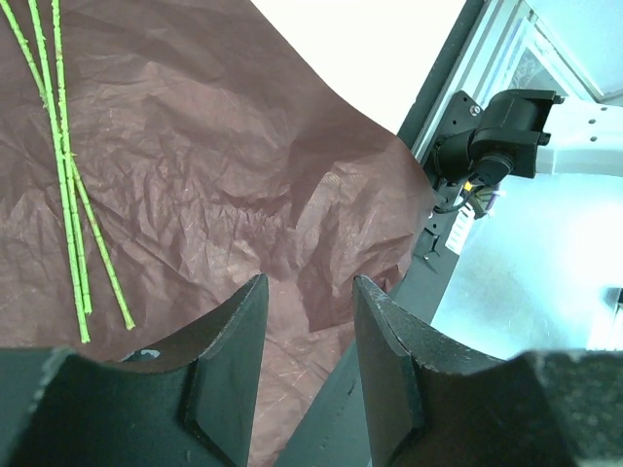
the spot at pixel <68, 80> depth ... 33 centimeters
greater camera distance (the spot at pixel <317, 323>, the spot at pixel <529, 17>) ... the spot at pixel <529, 17>
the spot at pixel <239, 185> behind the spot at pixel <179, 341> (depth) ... 31 centimeters
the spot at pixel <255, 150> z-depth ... 40 centimeters
